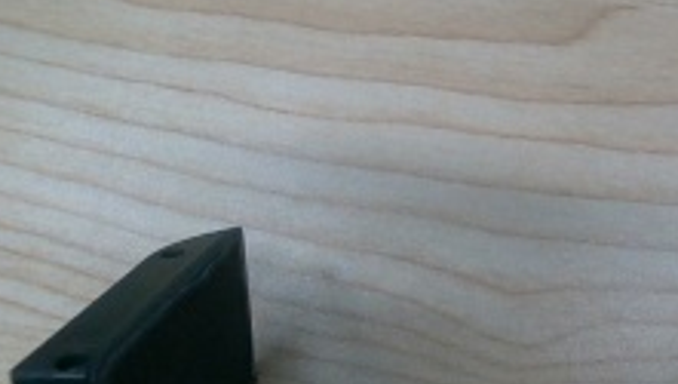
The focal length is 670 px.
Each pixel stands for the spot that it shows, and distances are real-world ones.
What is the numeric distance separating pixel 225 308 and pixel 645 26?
0.324 ft

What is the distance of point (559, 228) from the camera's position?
4.23 inches

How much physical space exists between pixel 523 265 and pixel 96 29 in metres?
0.099

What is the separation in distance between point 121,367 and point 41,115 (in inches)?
3.40

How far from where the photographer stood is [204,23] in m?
0.144

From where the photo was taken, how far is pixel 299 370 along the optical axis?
10.2cm

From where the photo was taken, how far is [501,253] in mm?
107

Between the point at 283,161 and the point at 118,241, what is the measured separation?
31mm

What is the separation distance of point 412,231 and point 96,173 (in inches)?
2.28

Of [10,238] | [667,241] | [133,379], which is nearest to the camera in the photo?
[133,379]

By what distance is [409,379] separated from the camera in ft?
0.323

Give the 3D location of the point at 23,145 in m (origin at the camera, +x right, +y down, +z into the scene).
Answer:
(-0.057, -0.008, 0.134)

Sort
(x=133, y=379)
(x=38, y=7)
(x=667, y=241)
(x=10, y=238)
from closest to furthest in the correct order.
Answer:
(x=133, y=379)
(x=667, y=241)
(x=10, y=238)
(x=38, y=7)

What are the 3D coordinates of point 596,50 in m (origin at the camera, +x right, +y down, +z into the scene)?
(0.050, -0.028, 0.126)

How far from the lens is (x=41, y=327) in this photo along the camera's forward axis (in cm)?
11.3

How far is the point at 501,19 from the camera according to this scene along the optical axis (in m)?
0.133

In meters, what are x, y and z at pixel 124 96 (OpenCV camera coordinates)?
(-0.040, -0.018, 0.137)

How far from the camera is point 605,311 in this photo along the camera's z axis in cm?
9.8

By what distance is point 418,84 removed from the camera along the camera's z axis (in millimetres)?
128

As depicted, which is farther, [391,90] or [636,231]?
[391,90]

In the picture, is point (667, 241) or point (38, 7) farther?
point (38, 7)

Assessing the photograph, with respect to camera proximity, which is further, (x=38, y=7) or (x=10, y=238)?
(x=38, y=7)
